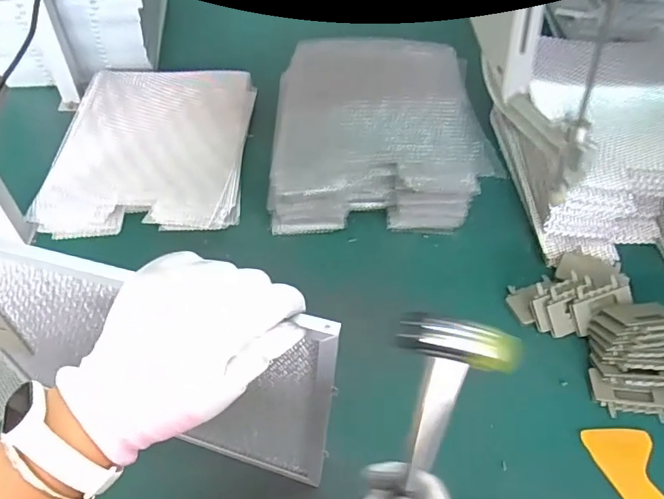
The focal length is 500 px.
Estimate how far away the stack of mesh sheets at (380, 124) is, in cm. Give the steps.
Edge pixels: (269, 171), (492, 171)
Actual size ≈ 33.2 cm
Apparent size = 492 - 269 = 223 px
Distance = focal length · actual size / apparent size = 500 · 33.2 / 223 = 74.4 cm
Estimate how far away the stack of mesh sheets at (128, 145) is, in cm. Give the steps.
Edge pixels: (28, 209), (239, 209)
Actual size ≈ 32.2 cm
Apparent size = 239 - 28 = 211 px
Distance = focal length · actual size / apparent size = 500 · 32.2 / 211 = 76.3 cm
